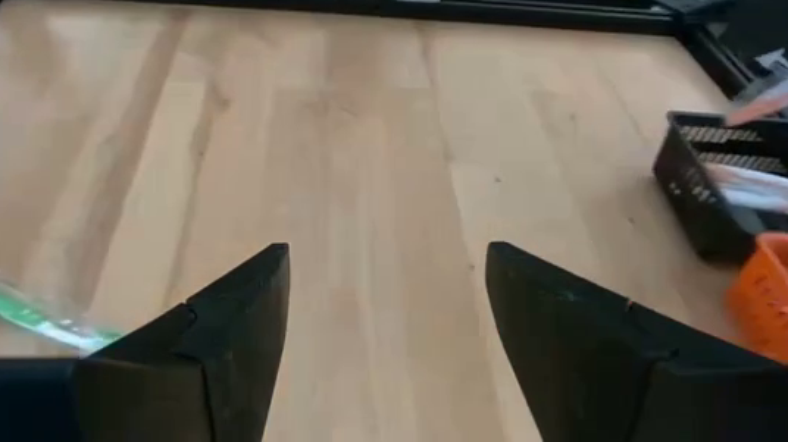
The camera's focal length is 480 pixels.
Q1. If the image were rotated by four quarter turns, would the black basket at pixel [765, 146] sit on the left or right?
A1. Right.

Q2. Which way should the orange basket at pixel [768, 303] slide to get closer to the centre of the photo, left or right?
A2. Left.

